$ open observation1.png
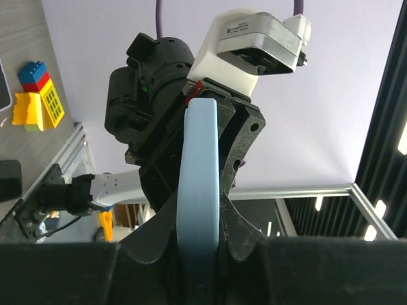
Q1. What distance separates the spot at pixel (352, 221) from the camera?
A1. Approximately 349.5 cm.

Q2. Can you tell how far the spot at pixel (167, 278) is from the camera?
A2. About 6.4 cm.

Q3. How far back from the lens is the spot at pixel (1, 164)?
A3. 53.1 cm or so.

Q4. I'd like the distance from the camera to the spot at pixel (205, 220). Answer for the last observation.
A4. Around 8.0 cm.

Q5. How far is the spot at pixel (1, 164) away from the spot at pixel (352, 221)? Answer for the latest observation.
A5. Close to 374.5 cm.

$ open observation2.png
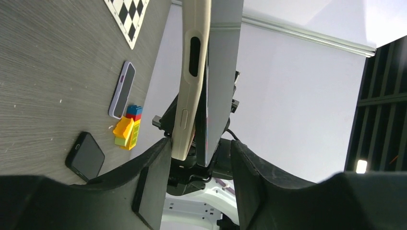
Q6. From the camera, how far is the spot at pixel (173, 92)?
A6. About 88.6 cm.

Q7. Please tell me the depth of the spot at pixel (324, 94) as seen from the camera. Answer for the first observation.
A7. It's about 89.3 cm away.

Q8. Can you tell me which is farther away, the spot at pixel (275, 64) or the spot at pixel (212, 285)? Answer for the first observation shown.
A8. My answer is the spot at pixel (275, 64).

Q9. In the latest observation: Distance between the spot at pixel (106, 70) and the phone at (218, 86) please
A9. Approximately 39.9 cm.

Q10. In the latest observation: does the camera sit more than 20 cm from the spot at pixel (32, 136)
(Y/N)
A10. Y

